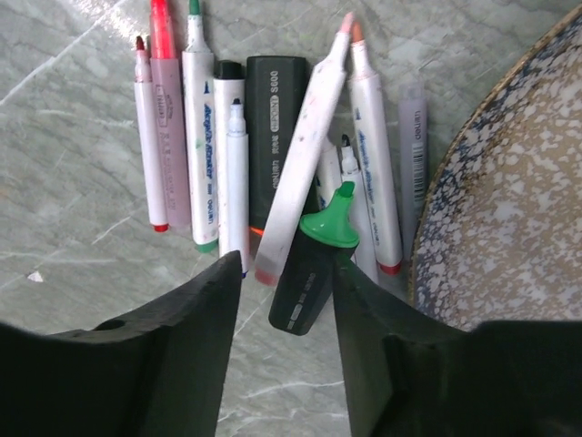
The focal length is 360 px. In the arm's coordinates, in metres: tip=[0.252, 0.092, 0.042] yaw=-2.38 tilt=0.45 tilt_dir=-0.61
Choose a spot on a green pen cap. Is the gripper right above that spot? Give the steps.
Green pen cap: pixel (328, 227)
Where the gripper would land: (287, 252)
Gap right in the picture ~ 0.018 m
Gap up in the picture ~ 0.015 m
Picture right, in the arm's axes = (cos(yaw), sin(yaw)) = (cos(-2.38), sin(-2.38)) = (-0.724, -0.690)
Picture up, in the arm's axes = (-sin(yaw), cos(yaw)) = (0.690, -0.724)
Move = gap right * picture right + gap up * picture up = 0.018 * (-0.724, -0.690) + 0.015 * (0.690, -0.724) = (-0.003, -0.023) m
Target = tip + move = (0.252, 0.092) + (-0.003, -0.023) = (0.249, 0.069) m
Length of the move = sqrt((-0.003)**2 + (-0.023)**2) = 0.023 m
Lined up (within 0.02 m)? 0.023 >= 0.02, so no
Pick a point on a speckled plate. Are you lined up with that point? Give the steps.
Speckled plate: pixel (497, 245)
Where the gripper would land: (287, 252)
Gap right in the picture ~ 0.096 m
Gap up in the picture ~ -0.001 m
Picture right, in the arm's axes = (cos(yaw), sin(yaw)) = (cos(-2.38), sin(-2.38)) = (-0.724, -0.690)
Picture up, in the arm's axes = (-sin(yaw), cos(yaw)) = (0.690, -0.724)
Move = gap right * picture right + gap up * picture up = 0.096 * (-0.724, -0.690) + (-0.001) * (0.690, -0.724) = (-0.070, -0.066) m
Target = tip + move = (0.252, 0.092) + (-0.070, -0.066) = (0.182, 0.026) m
Length of the move = sqrt((-0.070)**2 + (-0.066)**2) = 0.096 m
Lined up (within 0.02 m)? 0.096 >= 0.02, so no
